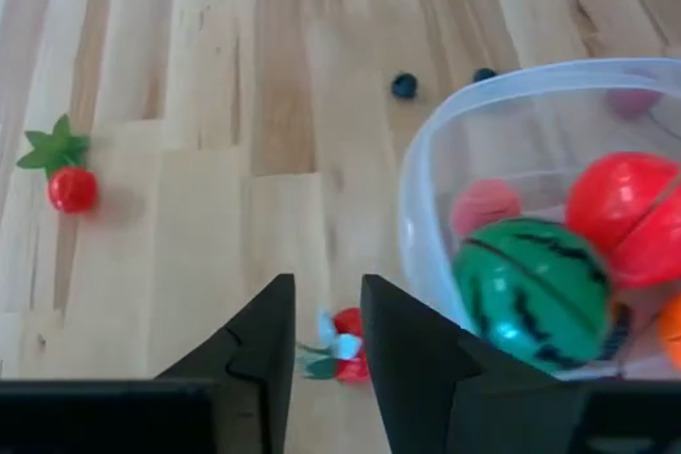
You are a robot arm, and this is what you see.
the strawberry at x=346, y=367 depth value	18 cm
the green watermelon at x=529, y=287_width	5 cm
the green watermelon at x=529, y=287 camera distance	15 cm
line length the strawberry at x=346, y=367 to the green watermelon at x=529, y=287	8 cm
